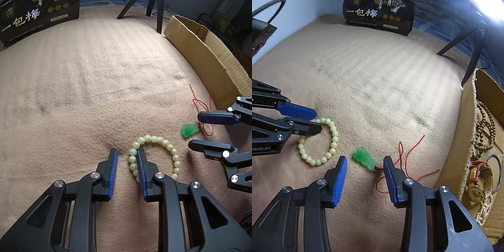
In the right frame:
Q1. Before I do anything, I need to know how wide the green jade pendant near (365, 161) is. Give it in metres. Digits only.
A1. 0.015

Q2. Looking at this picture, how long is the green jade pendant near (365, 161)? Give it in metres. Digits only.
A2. 0.030

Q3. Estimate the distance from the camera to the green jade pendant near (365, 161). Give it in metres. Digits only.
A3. 0.132

